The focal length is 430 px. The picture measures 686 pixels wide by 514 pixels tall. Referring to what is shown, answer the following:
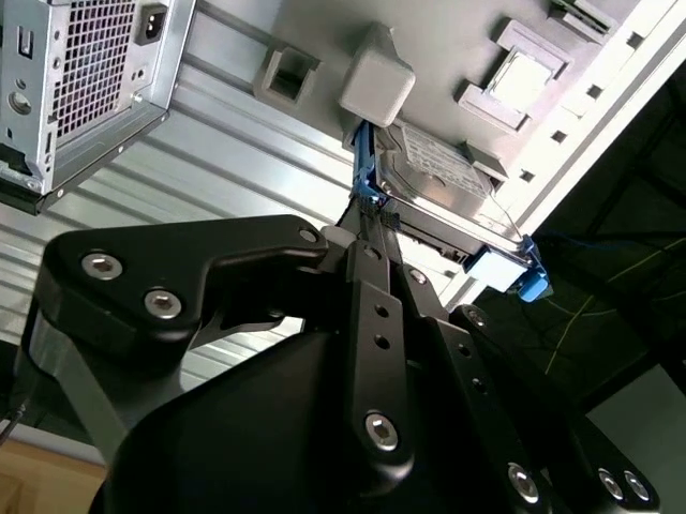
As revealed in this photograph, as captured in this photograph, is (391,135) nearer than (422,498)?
No

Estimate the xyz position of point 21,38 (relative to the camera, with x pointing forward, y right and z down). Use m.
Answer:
(0.163, -0.124, -0.084)

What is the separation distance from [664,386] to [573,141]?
155.3 centimetres

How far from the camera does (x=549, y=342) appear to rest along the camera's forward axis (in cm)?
153.1

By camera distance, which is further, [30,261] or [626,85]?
[30,261]

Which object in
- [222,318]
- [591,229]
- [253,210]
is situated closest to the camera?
[222,318]

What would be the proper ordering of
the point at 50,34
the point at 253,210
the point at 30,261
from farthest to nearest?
the point at 30,261
the point at 253,210
the point at 50,34

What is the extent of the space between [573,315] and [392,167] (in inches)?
57.84

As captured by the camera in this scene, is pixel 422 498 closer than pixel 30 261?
Yes

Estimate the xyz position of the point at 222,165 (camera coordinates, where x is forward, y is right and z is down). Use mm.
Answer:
(372, -105, -79)

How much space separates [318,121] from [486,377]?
0.292m

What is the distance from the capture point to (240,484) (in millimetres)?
55

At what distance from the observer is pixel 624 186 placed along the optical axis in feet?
3.867

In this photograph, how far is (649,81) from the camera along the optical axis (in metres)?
0.318

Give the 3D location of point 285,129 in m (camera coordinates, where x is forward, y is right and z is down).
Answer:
(0.352, -0.046, -0.105)

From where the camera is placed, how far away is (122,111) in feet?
0.962

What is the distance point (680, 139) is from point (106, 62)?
4.445ft

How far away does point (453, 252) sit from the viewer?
0.230 m

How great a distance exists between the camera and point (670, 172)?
1151 mm

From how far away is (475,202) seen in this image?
249mm

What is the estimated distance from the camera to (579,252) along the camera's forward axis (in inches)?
51.33

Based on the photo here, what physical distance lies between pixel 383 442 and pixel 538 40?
12.44 inches

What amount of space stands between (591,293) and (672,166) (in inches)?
17.43
